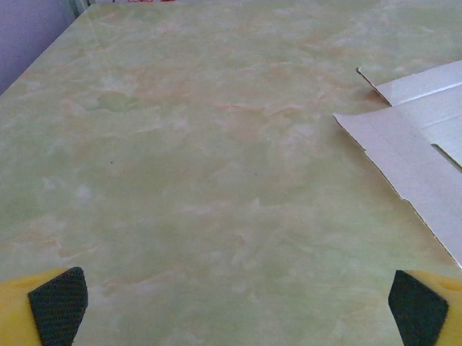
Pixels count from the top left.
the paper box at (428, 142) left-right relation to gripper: Right.
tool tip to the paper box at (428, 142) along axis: 5.2 in.
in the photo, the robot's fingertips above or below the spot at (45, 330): Above.
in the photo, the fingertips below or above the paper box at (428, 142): Below.
